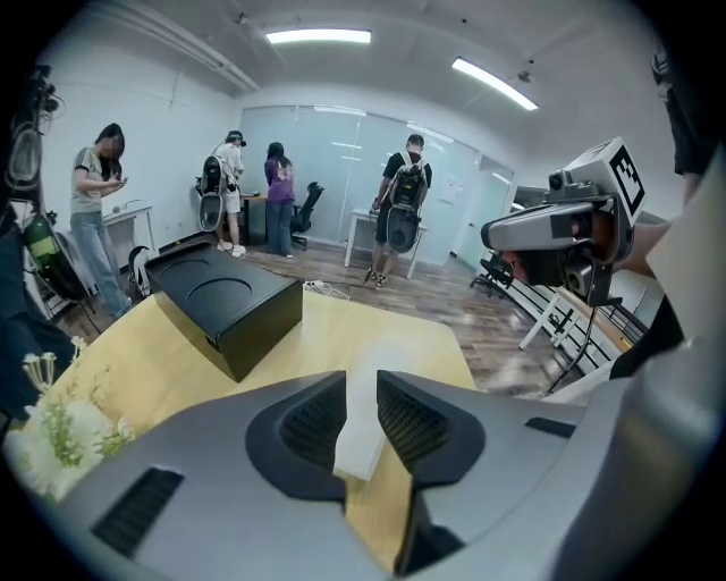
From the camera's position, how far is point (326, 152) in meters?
2.74

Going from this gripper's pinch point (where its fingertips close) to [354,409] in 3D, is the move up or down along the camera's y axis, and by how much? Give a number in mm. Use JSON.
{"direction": "down", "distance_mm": 93}

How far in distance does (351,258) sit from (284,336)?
2.77 m

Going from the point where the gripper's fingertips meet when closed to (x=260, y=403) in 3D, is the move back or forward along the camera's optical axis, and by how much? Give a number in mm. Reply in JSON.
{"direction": "back", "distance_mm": 50}

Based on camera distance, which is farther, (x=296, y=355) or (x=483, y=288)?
(x=483, y=288)

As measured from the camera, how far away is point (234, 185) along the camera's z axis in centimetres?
180.6

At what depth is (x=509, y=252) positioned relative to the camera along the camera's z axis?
0.14 m

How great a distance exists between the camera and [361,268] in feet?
8.73

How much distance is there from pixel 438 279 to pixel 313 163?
10.395 ft

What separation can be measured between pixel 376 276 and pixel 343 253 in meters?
1.05

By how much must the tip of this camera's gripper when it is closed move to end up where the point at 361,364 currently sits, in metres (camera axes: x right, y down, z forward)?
(-0.010, 0.060, 0.127)

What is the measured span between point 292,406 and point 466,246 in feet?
15.56

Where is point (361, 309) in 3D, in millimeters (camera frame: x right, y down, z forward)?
(-3, 47, 354)

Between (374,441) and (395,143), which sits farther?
(395,143)

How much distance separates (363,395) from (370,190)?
11.536 ft

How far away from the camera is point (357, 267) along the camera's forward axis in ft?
8.72

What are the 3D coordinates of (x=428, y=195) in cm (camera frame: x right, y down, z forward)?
(132.7, -184.4, 312.3)

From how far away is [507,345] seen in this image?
5.075 ft

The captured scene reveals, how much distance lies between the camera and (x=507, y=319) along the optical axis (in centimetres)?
206.3

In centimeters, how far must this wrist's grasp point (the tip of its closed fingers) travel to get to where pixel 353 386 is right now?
12.4

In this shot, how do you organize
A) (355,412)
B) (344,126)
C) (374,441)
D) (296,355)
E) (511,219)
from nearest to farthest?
(511,219) < (374,441) < (355,412) < (296,355) < (344,126)

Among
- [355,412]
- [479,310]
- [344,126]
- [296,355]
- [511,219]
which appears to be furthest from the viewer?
[344,126]

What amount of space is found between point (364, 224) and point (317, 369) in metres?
3.20

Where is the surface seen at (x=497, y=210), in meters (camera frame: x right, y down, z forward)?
(3.049, -1.729, 3.123)

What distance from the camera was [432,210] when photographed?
10.628 feet

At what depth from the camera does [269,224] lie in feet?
7.75

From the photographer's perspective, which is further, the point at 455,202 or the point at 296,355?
the point at 455,202
